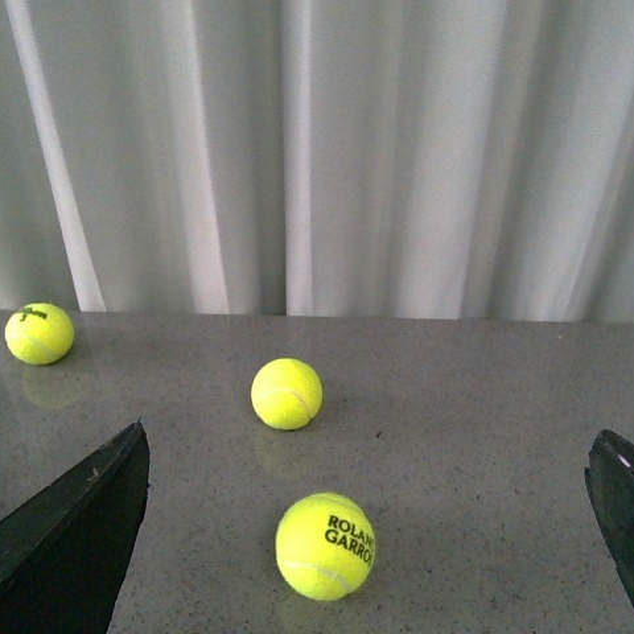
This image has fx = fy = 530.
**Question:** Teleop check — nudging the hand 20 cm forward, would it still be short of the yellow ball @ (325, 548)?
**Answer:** No

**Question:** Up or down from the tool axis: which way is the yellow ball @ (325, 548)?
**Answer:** Down

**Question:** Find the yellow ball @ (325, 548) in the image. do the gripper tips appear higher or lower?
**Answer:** Higher

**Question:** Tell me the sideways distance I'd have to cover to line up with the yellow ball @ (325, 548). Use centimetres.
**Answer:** 0.3 cm to the left

